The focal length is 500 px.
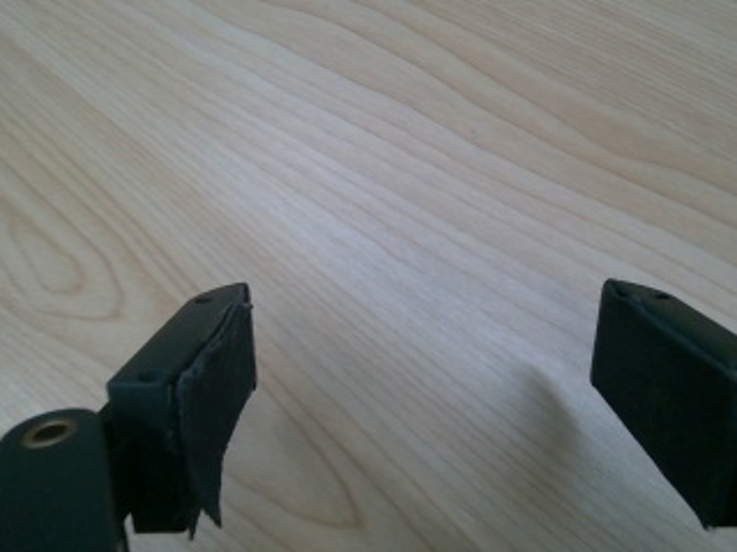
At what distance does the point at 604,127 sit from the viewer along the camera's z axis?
15.1 cm

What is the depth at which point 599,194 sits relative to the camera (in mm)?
140

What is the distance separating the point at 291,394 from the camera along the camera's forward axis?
4.61 inches

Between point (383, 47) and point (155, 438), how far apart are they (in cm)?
14.6

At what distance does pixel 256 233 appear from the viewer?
0.136 m

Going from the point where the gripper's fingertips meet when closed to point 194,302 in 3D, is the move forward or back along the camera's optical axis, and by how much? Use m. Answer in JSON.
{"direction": "back", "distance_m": 0.024}

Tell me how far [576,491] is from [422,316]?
0.052 meters

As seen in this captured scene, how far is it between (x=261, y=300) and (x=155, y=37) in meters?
0.109

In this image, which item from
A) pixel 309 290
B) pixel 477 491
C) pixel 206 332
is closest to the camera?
pixel 206 332

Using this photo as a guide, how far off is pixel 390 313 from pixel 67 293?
8.3 centimetres

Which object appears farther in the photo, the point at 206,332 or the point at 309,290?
the point at 309,290

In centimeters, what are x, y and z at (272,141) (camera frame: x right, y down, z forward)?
(-2.8, -4.0, 15.0)

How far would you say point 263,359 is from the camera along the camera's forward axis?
121 mm

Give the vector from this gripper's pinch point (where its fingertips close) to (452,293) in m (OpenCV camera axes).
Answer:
(0.010, -0.004, 0.015)

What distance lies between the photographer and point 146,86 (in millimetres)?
162

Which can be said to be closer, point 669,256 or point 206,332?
point 206,332

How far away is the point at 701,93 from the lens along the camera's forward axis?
0.157 m

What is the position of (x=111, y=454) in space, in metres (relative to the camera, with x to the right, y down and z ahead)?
(-0.032, 0.022, 0.062)

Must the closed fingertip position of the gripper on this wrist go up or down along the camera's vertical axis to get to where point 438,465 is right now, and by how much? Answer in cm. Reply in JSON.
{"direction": "down", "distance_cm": 3.3}

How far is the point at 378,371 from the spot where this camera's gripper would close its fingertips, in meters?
0.018

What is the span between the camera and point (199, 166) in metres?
0.147

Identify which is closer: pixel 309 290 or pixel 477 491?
pixel 477 491

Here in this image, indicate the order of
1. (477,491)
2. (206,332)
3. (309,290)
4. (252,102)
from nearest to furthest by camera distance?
(206,332) → (477,491) → (309,290) → (252,102)

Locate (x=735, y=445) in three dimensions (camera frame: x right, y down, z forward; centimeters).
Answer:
(4.8, 2.2, 6.4)

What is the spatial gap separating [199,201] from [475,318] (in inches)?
3.24

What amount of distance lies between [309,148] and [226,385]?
88 millimetres

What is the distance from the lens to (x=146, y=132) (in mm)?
153
